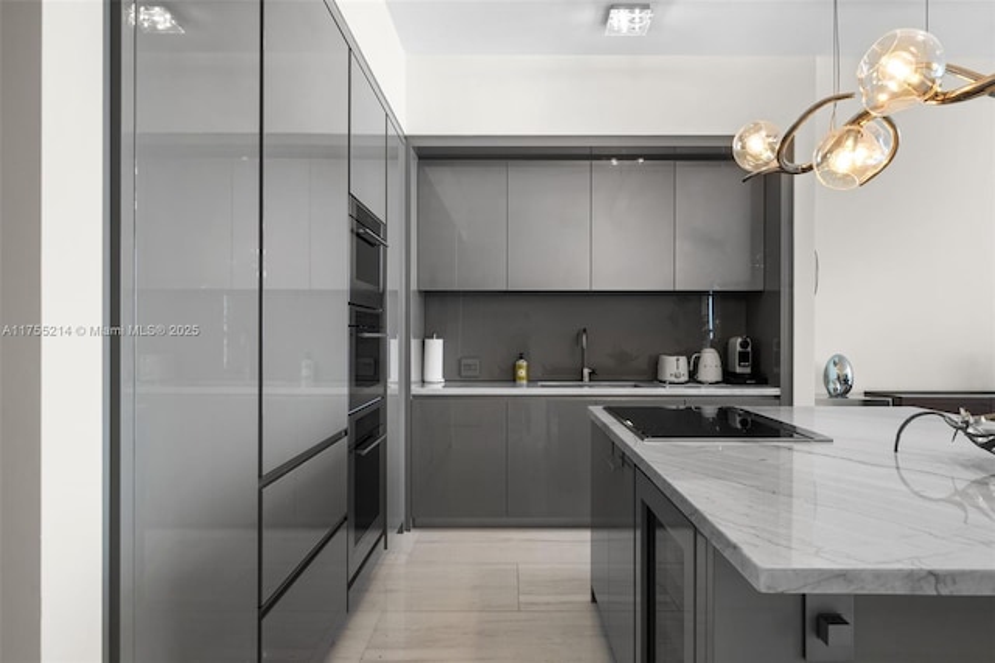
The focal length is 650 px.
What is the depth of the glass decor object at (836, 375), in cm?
392.8
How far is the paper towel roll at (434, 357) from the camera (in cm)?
403.9
